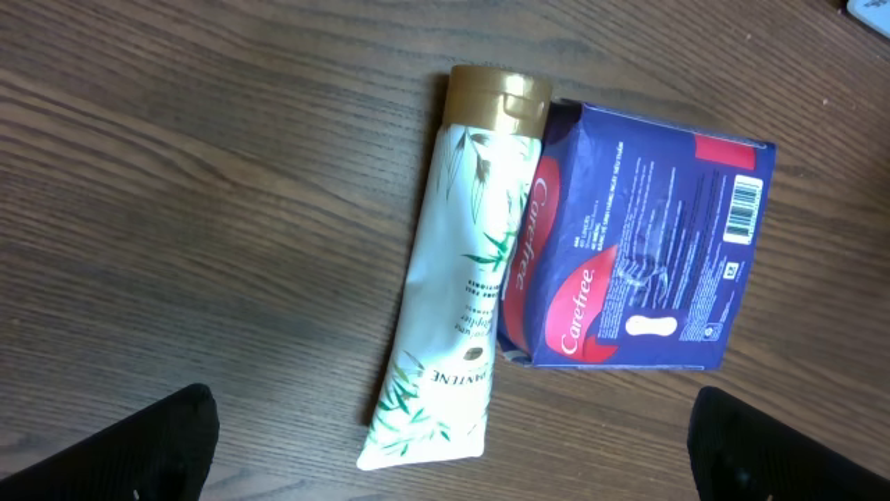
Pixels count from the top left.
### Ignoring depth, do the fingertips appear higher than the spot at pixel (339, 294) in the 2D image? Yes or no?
no

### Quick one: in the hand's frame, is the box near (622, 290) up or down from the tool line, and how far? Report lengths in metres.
down: 0.036 metres

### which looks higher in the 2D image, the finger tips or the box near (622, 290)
the box near (622, 290)

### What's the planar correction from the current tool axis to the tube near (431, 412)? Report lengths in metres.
left: 0.007 metres, then down: 0.101 metres

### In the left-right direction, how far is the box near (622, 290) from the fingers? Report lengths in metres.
right: 0.082 metres

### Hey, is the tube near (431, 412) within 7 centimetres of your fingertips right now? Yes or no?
no

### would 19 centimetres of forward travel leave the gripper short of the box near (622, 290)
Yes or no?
no

